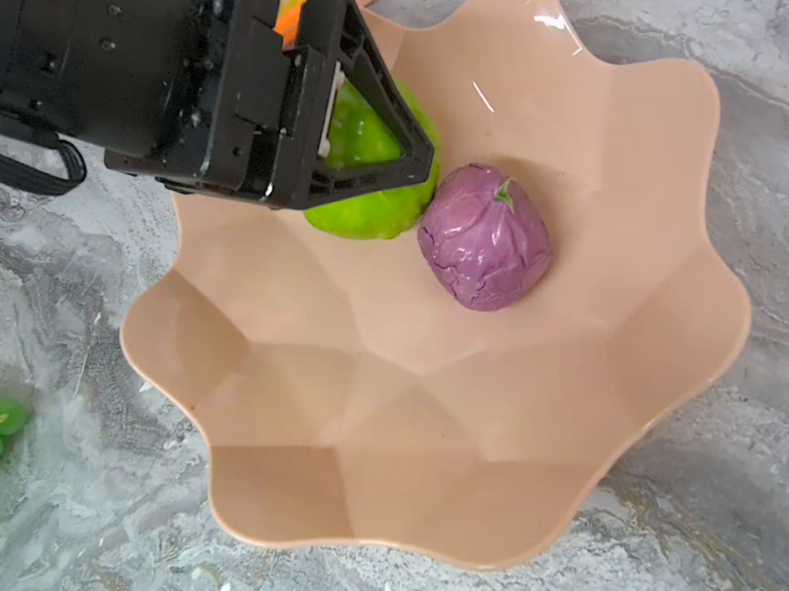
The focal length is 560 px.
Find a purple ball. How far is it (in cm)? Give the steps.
Location: (483, 231)
Edge pixels: (446, 176), (520, 298)
Apparent size = sqrt((520 - 446)**2 + (298 - 176)**2) = 143 px
True size ~ 5.8 cm
Depth = focal length * true size / apparent size = 560 * 5.8 / 143 = 22.7 cm
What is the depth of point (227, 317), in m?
0.271
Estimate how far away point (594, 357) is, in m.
0.223
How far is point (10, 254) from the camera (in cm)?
38.3
